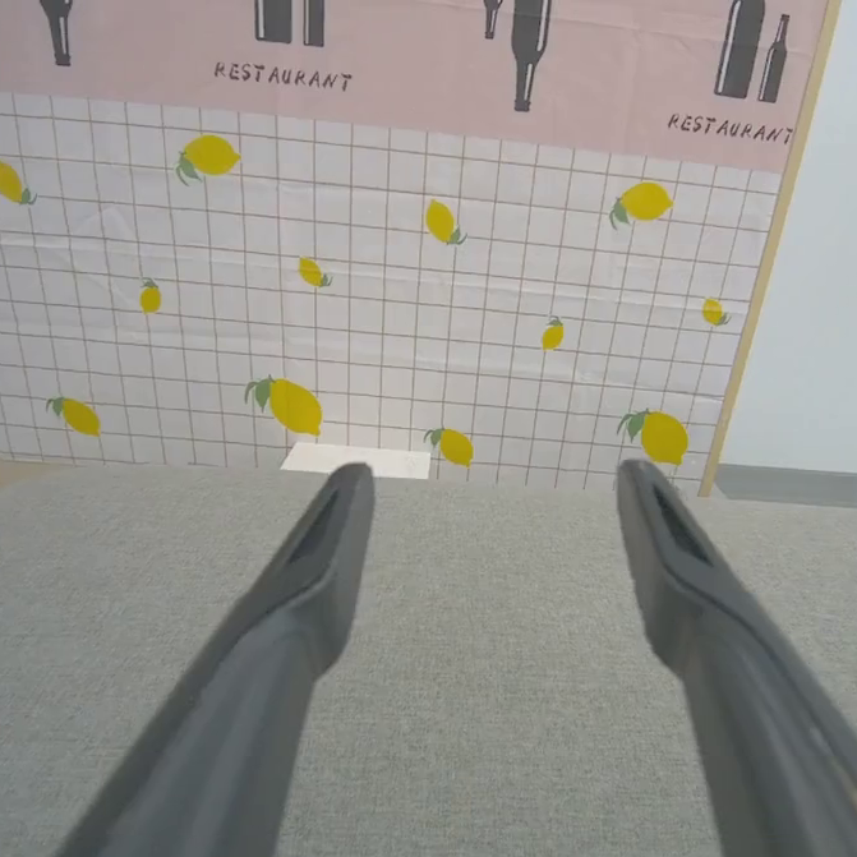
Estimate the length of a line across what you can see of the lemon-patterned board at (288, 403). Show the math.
Actual size ≈ 11.7 cm
Endpoints: (256, 381), (320, 425)
Apparent size = √((320 − 256)² + (425 − 381)²) = 78 px
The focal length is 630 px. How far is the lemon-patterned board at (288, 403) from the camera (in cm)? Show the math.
Distance from the camera = focal length × actual size ÷ apparent size = 630 × 11.7 ÷ 78 = 94.5 cm
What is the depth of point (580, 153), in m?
0.826
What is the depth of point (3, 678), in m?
0.276
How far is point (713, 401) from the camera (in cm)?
98.2
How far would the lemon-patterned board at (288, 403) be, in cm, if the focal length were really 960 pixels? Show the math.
Distance from the camera = focal length × actual size ÷ apparent size = 960 × 11.7 ÷ 78 = 144.0 cm
